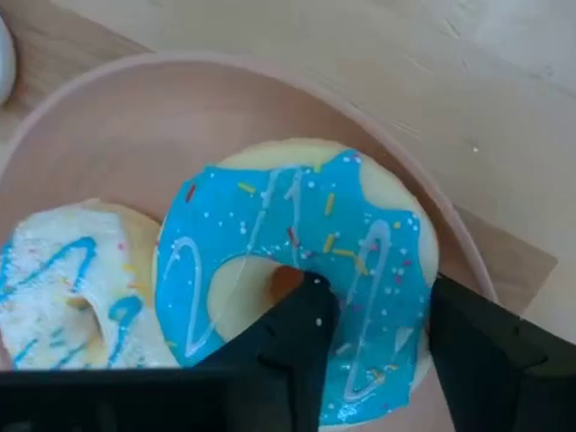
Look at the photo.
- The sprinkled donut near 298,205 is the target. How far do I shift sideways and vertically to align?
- 2.0 centimeters left and 2.5 centimeters up.
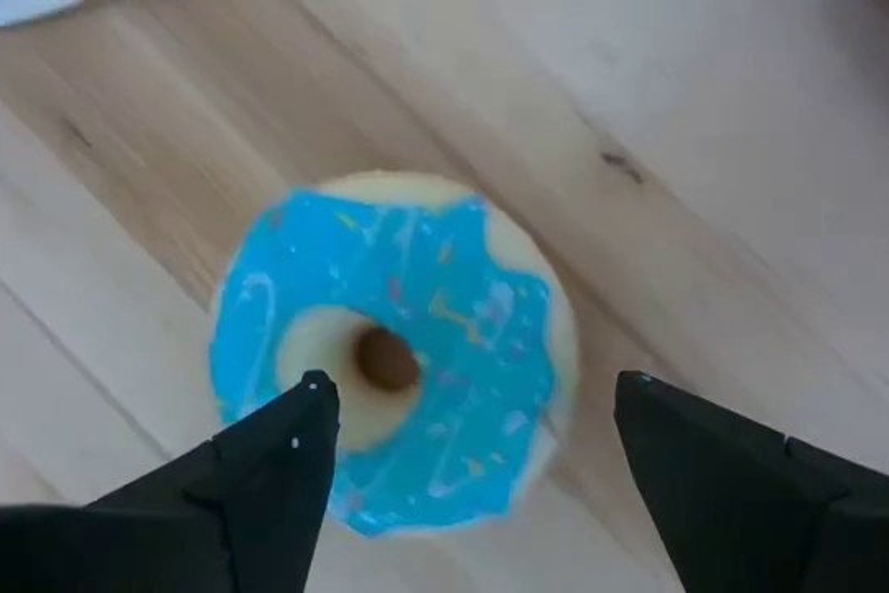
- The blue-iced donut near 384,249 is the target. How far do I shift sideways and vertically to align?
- 1.8 centimeters left and 2.9 centimeters up.
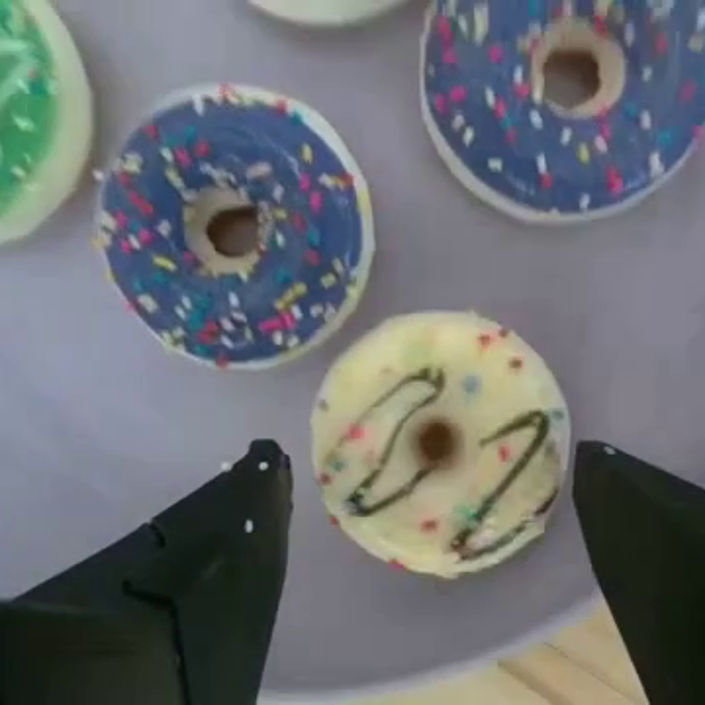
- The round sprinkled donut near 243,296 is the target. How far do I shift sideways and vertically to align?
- 3.3 centimeters left and 2.6 centimeters up.
